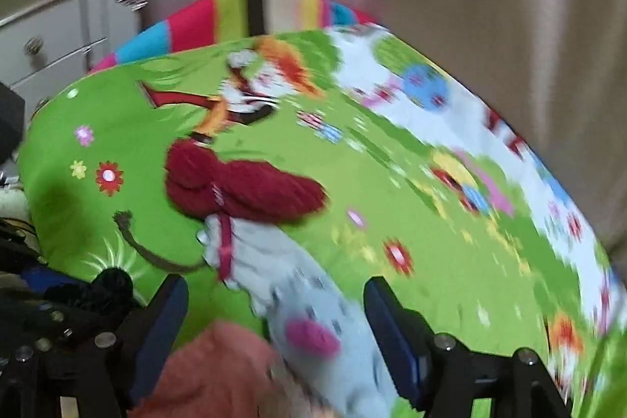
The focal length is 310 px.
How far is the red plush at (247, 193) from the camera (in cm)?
22.9
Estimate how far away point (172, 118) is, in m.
0.322
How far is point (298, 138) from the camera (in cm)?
35.5
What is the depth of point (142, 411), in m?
0.139
